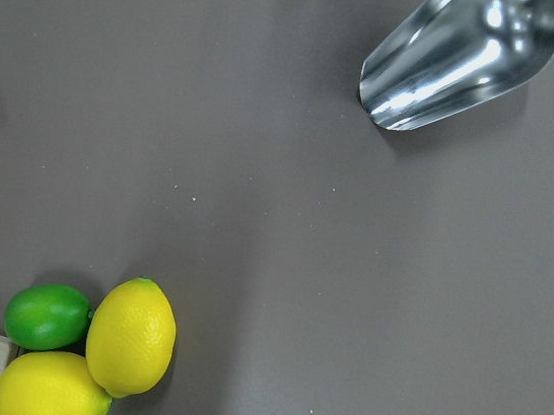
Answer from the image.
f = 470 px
If a tool must reach the metal scoop at pixel (480, 37) from the side facing the lime at pixel (48, 317), is that left or right, from the camera's view?
Answer: left
Tap the metal scoop at pixel (480, 37) on its right side, camera view. Does the metal scoop at pixel (480, 37) end up closer or farther, relative to the lime at pixel (48, 317)?
Answer: closer
